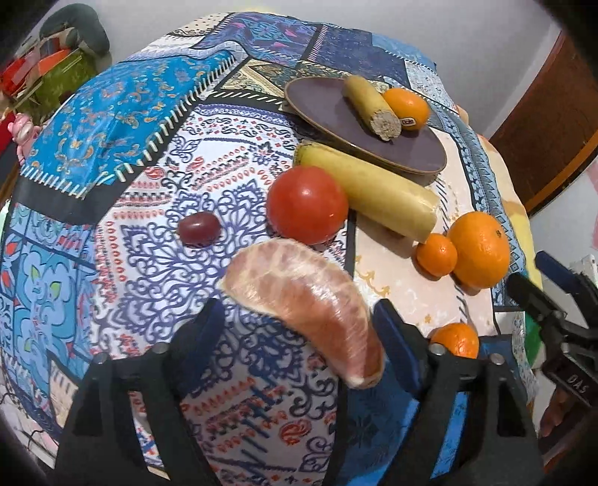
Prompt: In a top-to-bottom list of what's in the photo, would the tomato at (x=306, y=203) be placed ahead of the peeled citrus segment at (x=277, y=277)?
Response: yes

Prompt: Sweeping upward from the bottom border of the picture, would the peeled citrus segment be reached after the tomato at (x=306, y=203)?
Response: no

